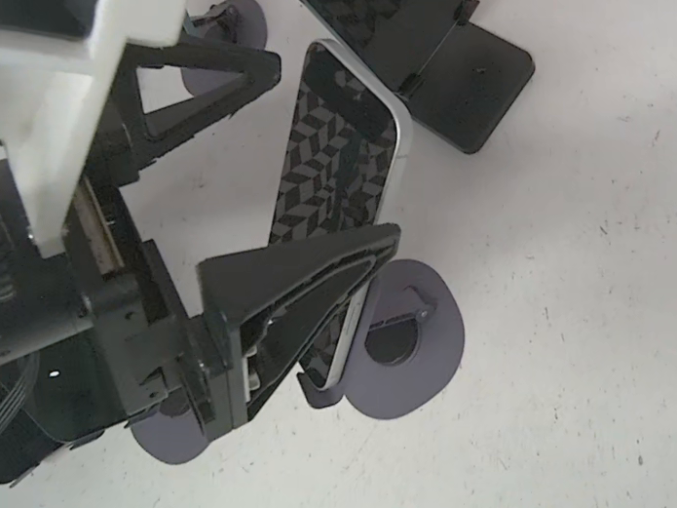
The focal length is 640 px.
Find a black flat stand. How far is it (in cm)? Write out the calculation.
Position in the image: (472, 91)
Edge pixels: (433, 129), (500, 37)
Size in pixels = √((500 − 433)² + (129 − 37)²) = 114 px
Real size ≈ 6.9 cm
Distance = focal length × real size ÷ size in pixels = 640 × 6.9 ÷ 114 = 38.7 cm
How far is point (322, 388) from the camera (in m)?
0.308
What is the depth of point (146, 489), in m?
0.403
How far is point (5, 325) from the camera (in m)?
0.180
